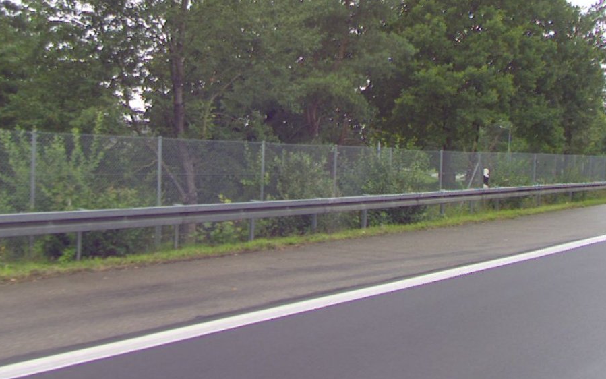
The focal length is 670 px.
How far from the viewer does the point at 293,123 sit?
23.1 meters

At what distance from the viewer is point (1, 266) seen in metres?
8.31

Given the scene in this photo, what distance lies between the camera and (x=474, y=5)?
31.5 meters

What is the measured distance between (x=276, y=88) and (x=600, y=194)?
15856 mm

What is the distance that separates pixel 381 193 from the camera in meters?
16.8

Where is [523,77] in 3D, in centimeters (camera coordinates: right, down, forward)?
(892, -453, 2974)

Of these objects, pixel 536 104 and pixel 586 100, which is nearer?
pixel 536 104

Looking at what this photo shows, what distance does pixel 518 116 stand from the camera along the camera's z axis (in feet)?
100

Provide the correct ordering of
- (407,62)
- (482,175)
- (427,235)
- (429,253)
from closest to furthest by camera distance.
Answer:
(429,253) → (427,235) → (482,175) → (407,62)

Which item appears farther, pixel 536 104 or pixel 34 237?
pixel 536 104

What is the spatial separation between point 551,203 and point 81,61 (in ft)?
55.5

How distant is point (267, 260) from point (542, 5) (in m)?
23.0

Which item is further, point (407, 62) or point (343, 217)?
point (407, 62)

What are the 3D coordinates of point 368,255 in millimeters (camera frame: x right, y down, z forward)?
(1006, 1022, 11230)

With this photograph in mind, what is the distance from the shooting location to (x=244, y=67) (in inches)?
840

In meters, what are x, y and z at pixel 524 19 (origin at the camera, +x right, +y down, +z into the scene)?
(9.01, -6.85, 29.74)

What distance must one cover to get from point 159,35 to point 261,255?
7745 millimetres

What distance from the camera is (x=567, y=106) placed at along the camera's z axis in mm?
36360

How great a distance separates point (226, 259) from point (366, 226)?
5.86 metres

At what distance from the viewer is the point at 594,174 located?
32.8 meters

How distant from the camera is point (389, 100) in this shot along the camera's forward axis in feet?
96.4

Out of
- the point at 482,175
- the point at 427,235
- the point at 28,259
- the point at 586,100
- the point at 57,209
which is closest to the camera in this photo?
the point at 28,259

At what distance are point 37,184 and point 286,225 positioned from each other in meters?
5.59
